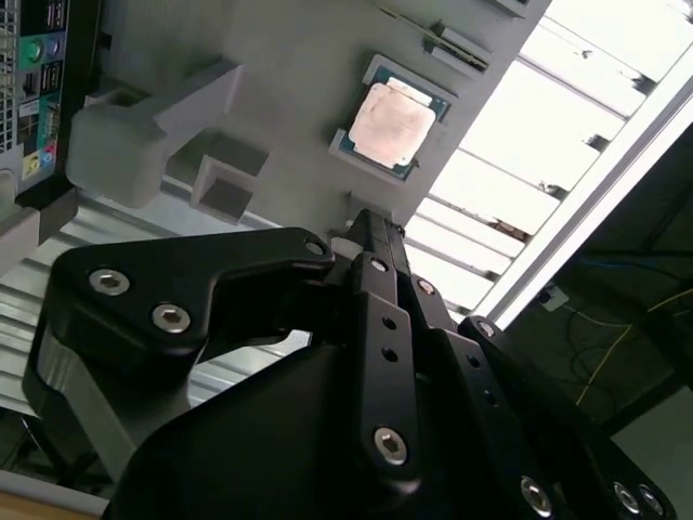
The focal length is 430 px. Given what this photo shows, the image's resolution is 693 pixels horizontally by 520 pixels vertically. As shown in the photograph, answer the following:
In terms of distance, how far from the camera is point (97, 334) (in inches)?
2.69

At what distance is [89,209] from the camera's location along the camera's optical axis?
32.2 cm

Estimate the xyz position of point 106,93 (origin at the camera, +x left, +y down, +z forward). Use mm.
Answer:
(138, -95, 246)

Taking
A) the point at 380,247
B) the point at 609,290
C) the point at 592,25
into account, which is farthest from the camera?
the point at 609,290

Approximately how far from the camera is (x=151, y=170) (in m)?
0.150

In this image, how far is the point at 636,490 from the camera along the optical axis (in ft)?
0.270

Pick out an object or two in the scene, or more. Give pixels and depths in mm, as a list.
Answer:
- cpu (397, 119): 255 mm
- grey fixture (270, 54): 253 mm

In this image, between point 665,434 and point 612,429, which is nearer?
point 665,434

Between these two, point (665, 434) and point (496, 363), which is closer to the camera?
point (496, 363)

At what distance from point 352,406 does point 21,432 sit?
232.1 cm

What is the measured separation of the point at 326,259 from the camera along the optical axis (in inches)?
4.49

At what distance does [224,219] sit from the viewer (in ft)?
0.896

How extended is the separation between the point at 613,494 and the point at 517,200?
25.1 cm

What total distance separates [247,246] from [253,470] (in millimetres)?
55

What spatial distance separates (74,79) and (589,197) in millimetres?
342

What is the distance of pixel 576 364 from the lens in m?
1.494

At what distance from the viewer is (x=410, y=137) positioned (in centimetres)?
26.0

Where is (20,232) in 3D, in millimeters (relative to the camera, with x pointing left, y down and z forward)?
(191, -14, 249)
